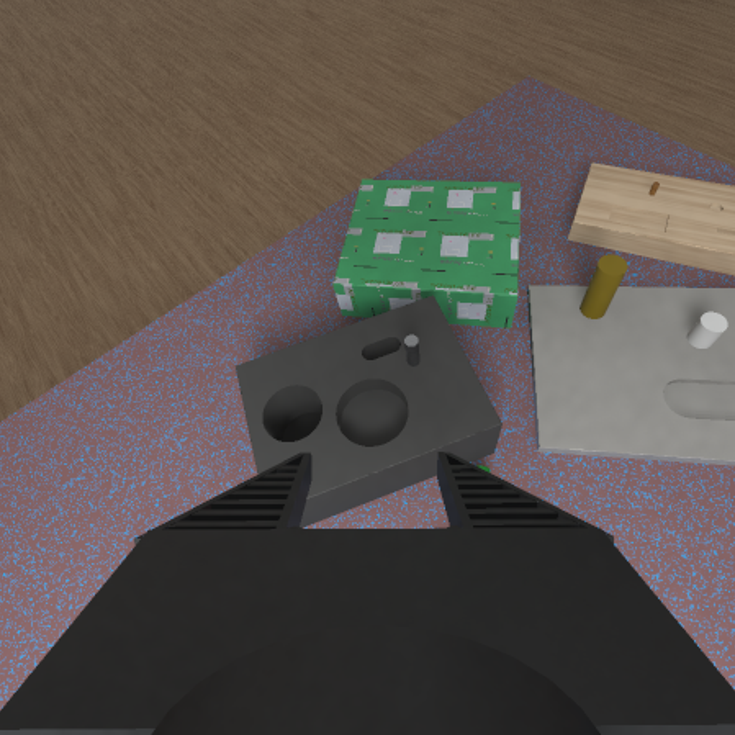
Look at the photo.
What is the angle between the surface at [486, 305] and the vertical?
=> 0 deg
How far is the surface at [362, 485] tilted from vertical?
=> 1 deg
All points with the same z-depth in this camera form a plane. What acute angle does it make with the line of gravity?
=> 60 deg
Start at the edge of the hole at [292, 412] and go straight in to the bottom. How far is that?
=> 5 centimetres
